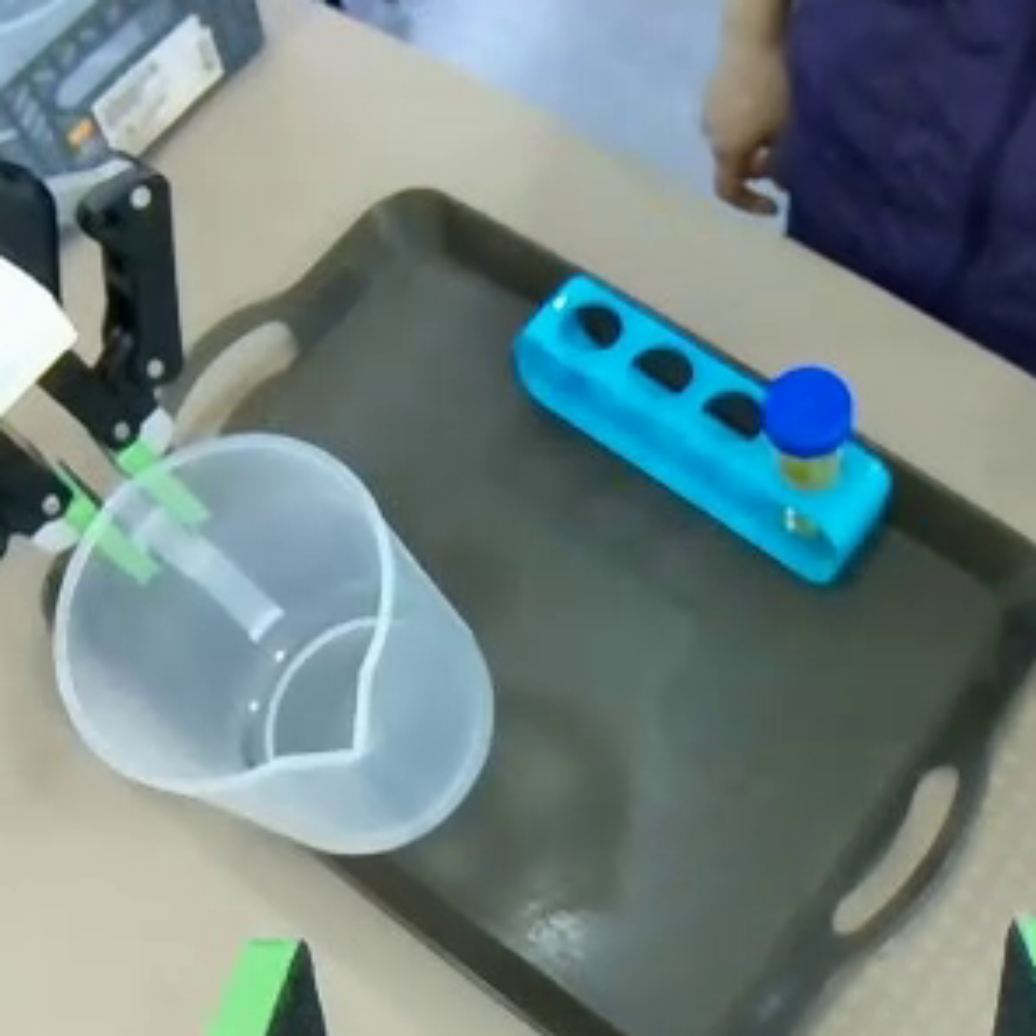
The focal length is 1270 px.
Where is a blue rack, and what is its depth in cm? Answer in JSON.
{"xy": [652, 397], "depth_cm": 53.3}
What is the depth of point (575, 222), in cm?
63.8
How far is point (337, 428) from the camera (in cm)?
59.8
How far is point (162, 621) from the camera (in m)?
0.349
